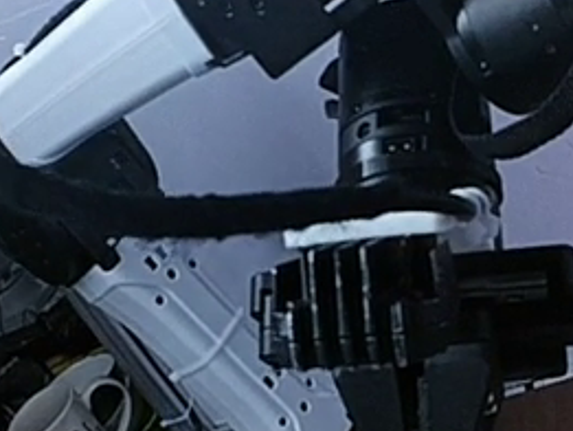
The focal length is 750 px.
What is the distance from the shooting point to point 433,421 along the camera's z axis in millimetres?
201

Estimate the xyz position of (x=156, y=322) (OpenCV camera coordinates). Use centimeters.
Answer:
(-7.9, 6.4, 44.5)

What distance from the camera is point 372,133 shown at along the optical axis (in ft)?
0.817

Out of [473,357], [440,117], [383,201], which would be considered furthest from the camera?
[440,117]

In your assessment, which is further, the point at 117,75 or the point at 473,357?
the point at 117,75

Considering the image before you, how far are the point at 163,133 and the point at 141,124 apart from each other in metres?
0.021

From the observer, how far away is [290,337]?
217mm

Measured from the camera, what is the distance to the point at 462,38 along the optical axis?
22.4 cm

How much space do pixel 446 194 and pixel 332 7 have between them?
0.072 m

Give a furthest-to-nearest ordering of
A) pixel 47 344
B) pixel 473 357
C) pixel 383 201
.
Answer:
pixel 47 344 > pixel 383 201 > pixel 473 357

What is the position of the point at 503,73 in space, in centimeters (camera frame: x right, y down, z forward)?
(6.6, -4.4, 22.0)

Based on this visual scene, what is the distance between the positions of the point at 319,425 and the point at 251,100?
0.283 m

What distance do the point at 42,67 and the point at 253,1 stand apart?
0.135 metres

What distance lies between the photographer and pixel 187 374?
18.29 inches

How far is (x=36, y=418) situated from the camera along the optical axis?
757 millimetres

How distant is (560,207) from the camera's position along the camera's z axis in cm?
60.7

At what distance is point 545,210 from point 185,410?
43.5 centimetres

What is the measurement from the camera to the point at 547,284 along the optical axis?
0.681 ft

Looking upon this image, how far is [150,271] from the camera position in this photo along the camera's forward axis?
0.438 m

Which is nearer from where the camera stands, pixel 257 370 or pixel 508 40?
pixel 508 40

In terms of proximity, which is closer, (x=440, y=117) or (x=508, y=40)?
(x=508, y=40)

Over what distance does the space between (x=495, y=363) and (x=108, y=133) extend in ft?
1.002

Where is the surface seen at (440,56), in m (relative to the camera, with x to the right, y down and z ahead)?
(0.053, -0.055, 0.251)
